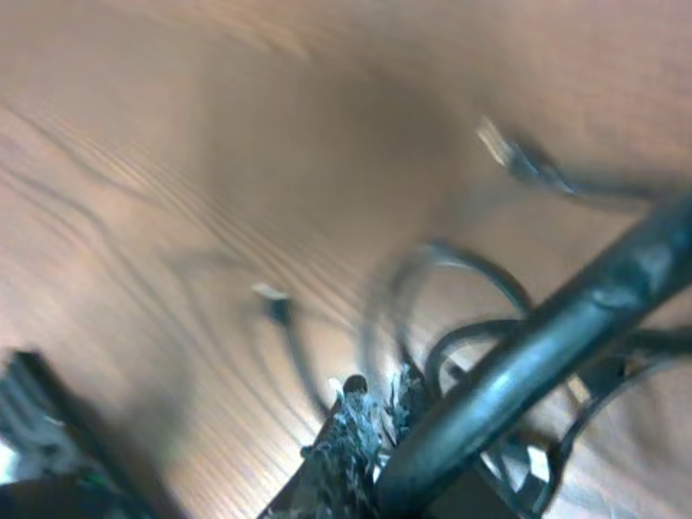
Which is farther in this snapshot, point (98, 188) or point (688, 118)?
point (98, 188)

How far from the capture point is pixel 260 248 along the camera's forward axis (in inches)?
15.45

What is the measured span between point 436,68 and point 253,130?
0.17m

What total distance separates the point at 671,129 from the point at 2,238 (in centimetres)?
71.7

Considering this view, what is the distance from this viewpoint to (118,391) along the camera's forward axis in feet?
1.44

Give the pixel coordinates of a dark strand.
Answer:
(610, 289)

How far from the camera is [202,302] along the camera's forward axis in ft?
1.35

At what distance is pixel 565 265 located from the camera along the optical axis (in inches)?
10.62

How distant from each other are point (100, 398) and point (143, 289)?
0.355 ft

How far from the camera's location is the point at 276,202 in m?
0.40

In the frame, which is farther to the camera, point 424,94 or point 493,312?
point 424,94

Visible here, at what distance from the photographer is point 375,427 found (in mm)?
73

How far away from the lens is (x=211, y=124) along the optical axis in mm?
463

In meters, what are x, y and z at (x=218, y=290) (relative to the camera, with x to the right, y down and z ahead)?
(-0.107, 0.026, 0.404)

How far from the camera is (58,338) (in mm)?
502

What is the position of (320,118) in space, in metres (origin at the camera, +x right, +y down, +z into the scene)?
(-0.021, -0.118, 0.394)

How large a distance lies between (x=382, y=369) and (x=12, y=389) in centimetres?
40.0

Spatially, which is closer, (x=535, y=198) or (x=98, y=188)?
(x=535, y=198)
